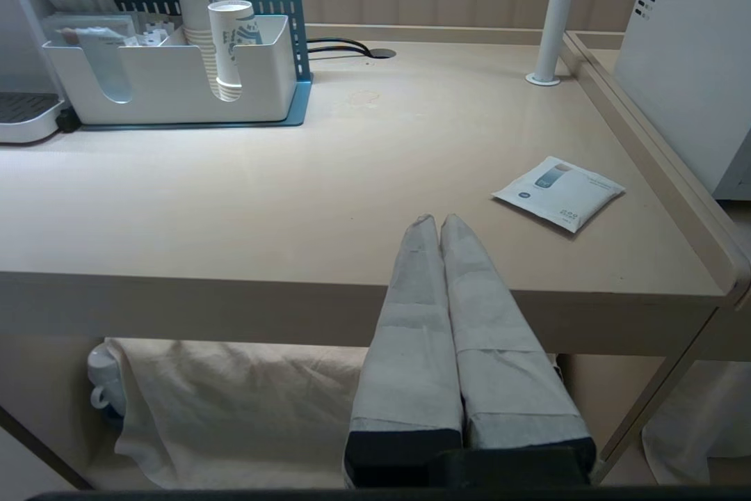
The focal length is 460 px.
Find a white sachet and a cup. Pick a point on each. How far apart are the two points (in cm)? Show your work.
White sachet: pixel (561, 192), depth ≈ 51.2 cm
Cup: pixel (233, 23), depth ≈ 55.9 cm
Offset across the image ≈ 44.0 cm
Depth offset = 55.9 - 51.2 = 4.7 cm
Straight-line distance = √(offset across the image² + depth offset²) = √(44.0² + 4.7²) = 44.3 cm
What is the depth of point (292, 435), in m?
0.771
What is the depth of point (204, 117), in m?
0.623
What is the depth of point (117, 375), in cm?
73.4
